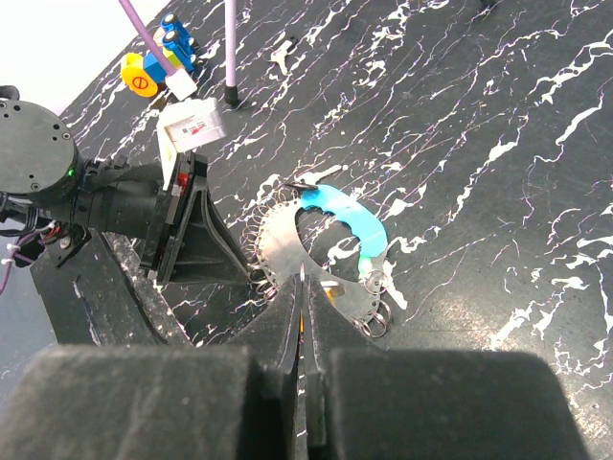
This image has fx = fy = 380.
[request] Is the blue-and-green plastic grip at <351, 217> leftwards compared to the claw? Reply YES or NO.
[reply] NO
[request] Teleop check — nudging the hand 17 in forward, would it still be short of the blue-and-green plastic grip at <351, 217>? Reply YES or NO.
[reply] NO
